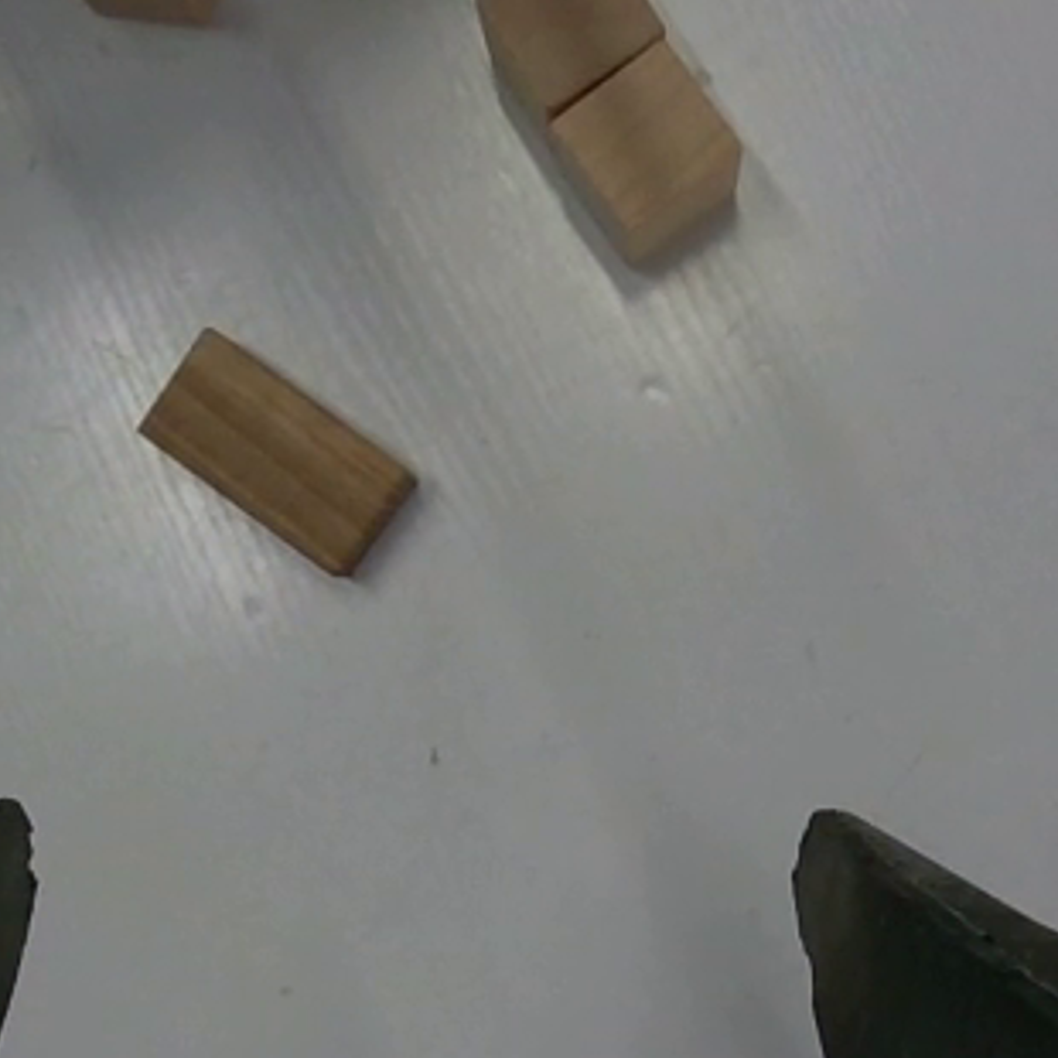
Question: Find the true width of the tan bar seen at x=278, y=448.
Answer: Roughly 1.2 in.

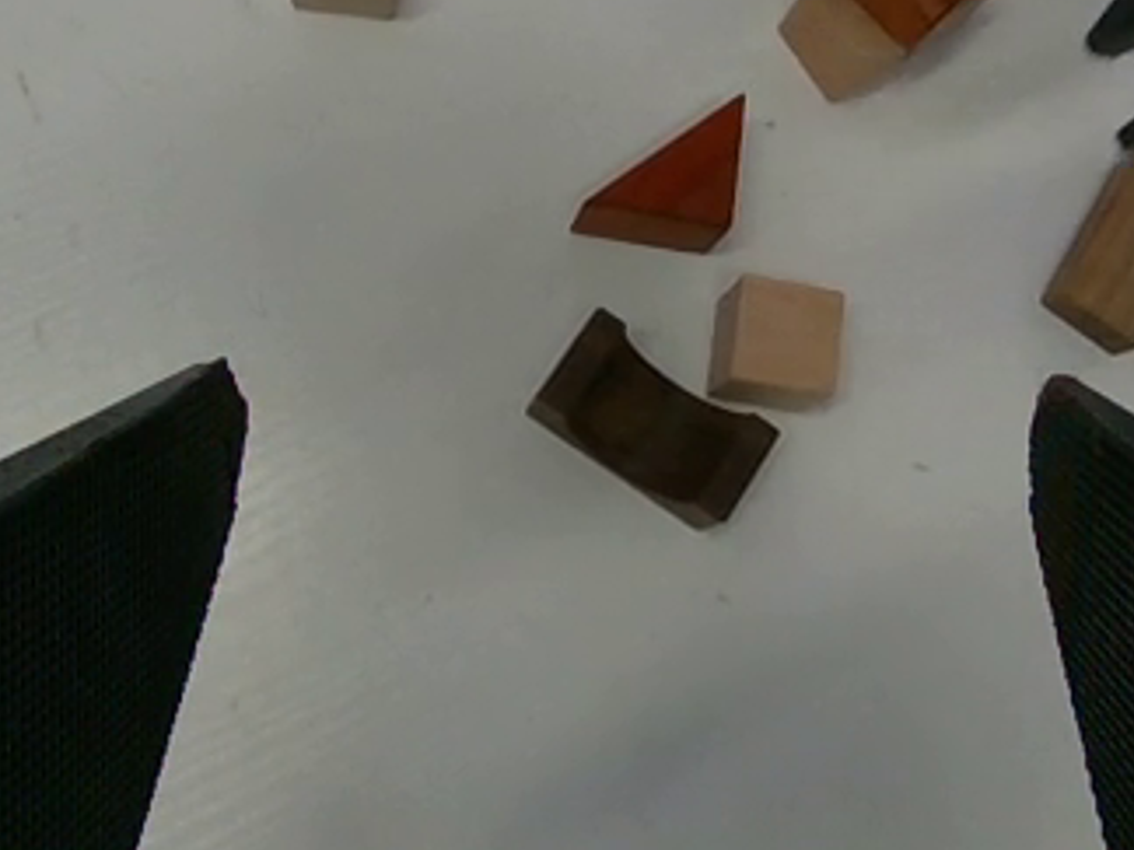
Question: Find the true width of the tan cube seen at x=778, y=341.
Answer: Roughly 1.4 in.

